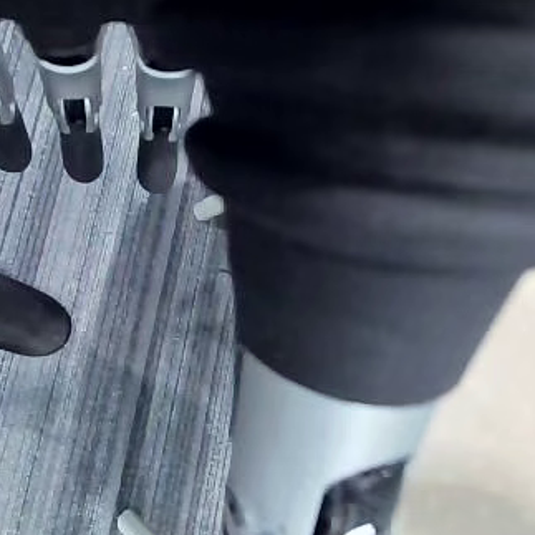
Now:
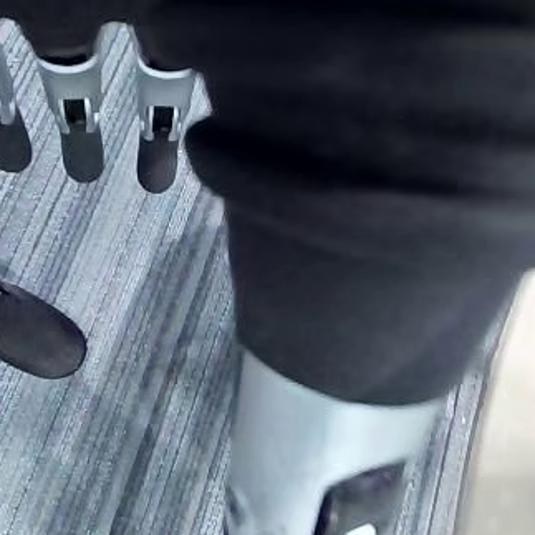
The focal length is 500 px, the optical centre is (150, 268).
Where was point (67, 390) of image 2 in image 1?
[59, 361]
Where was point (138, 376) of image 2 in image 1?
[126, 339]
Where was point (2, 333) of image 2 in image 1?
out of view
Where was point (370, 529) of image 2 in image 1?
on the gripper
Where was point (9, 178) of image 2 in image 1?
out of view
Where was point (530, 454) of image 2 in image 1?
hidden
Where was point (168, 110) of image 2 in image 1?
on the gripper
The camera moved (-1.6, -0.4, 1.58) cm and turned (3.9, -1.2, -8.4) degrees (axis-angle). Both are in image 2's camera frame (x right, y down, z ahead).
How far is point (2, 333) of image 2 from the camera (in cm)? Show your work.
In image 1: out of view, so can't triangulate
Estimated depth ≈ 45.8 cm
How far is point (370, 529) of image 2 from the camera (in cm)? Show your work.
In image 1: it moves with the camera, so can't triangulate
Estimated depth ≈ 8.2 cm
